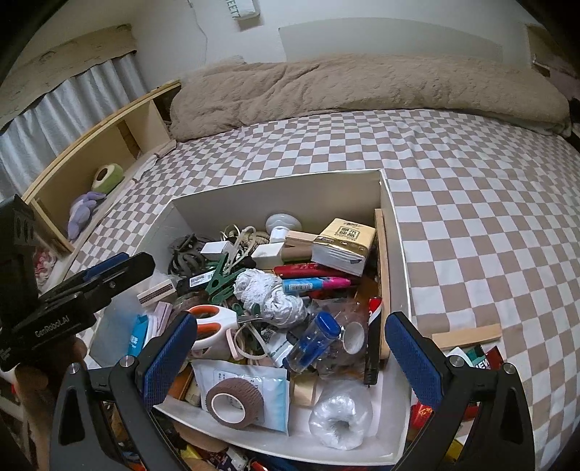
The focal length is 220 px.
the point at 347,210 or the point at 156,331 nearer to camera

the point at 156,331

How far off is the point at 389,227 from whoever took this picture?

20.4 cm

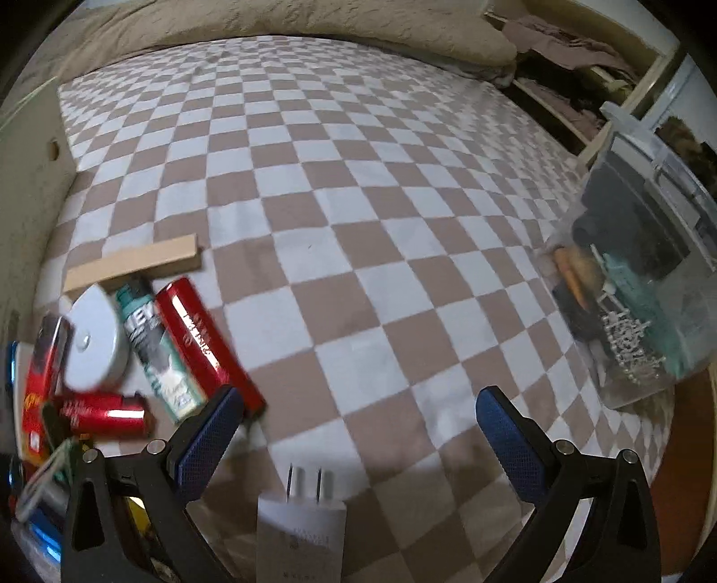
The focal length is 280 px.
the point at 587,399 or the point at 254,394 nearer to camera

the point at 254,394

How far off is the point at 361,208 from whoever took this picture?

19.5 cm

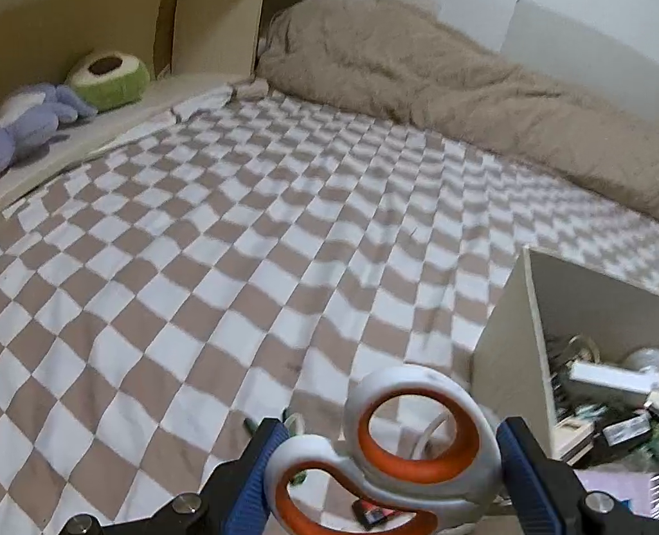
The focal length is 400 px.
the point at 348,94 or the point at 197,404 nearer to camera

the point at 197,404

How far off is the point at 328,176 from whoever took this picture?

54.7 cm

